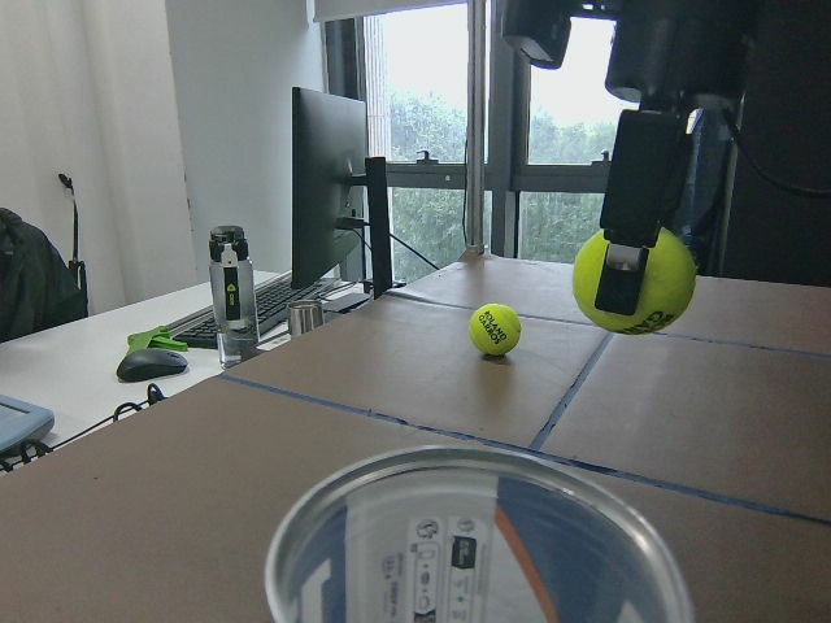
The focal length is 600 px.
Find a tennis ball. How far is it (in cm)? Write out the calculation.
Pixel: (495, 330)
Edge pixels: (469, 329), (521, 329)
Apparent size = 521 - 469 = 52 px
Physical size ~ 6.6 cm
Depth = focal length * physical size / apparent size = 600 * 6.6 / 52 = 76.2 cm
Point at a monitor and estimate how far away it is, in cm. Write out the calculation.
Pixel: (330, 161)
Edge pixels: (341, 97), (341, 261)
Apparent size = 261 - 97 = 164 px
Physical size ~ 30.6 cm
Depth = focal length * physical size / apparent size = 600 * 30.6 / 164 = 112.0 cm
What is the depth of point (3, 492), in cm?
50.3
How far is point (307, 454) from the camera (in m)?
0.557
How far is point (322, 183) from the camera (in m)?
1.055
